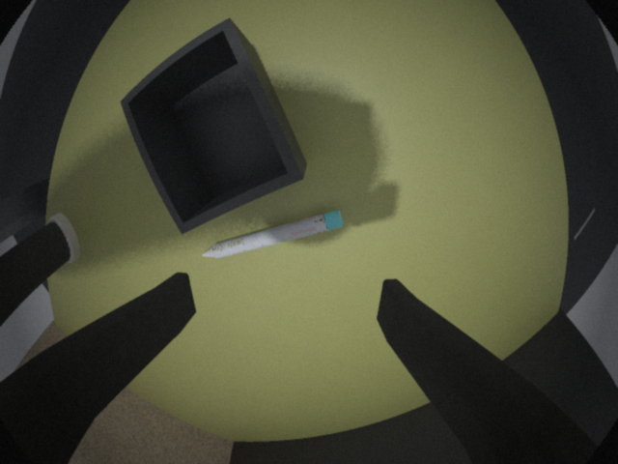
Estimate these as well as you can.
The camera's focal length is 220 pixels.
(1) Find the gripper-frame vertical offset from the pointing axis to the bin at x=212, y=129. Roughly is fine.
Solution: Up by 10 cm
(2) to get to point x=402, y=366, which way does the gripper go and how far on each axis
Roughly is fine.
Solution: Right by 18 cm, down by 26 cm, forward by 18 cm
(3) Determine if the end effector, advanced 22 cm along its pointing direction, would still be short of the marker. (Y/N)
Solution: N
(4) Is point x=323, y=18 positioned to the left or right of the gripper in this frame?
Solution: Right
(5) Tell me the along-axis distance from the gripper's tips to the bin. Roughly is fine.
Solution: 11 cm
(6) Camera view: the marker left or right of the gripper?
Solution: Left
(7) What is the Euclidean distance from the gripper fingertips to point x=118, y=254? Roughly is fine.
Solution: 30 cm
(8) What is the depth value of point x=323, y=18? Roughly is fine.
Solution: 13 cm
